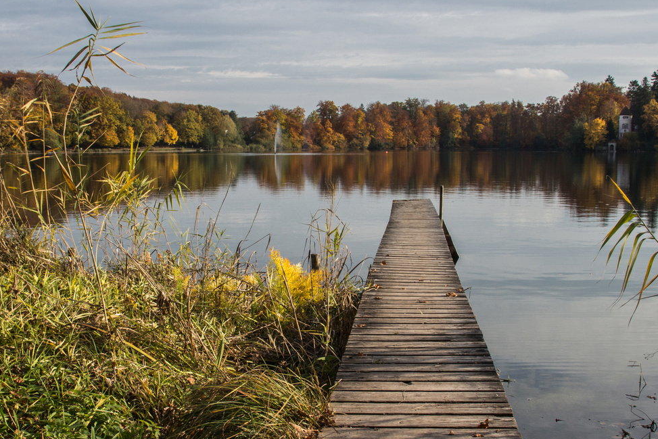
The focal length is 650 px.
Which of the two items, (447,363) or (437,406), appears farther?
(447,363)

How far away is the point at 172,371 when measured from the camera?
463 cm

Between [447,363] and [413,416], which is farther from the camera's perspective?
[447,363]

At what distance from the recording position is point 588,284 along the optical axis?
1264 cm

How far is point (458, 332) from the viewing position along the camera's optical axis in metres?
5.97

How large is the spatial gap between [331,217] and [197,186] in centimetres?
1114

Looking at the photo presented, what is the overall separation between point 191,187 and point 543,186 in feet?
60.2

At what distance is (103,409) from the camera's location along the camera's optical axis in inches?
153

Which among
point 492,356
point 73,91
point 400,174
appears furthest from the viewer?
point 400,174

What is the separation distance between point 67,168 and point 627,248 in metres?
16.4

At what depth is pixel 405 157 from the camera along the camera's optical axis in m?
79.4

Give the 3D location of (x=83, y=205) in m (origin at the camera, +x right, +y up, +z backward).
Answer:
(-2.10, 0.11, -5.47)

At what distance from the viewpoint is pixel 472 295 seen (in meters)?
11.8

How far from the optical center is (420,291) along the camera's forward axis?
7746 millimetres

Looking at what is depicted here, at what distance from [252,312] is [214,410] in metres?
3.08

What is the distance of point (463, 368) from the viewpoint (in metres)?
4.99

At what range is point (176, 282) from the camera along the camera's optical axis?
6422mm

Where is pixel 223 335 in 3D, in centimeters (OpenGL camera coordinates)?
(-85, -93, -510)

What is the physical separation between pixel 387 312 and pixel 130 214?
279 centimetres

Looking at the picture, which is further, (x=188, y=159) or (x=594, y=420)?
(x=188, y=159)

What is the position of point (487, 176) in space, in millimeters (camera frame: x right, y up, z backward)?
(10175, 2692, -42805)

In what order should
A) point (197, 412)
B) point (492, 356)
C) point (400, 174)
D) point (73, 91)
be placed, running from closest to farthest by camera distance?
point (197, 412), point (73, 91), point (492, 356), point (400, 174)

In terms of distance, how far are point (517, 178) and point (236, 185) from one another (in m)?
18.6
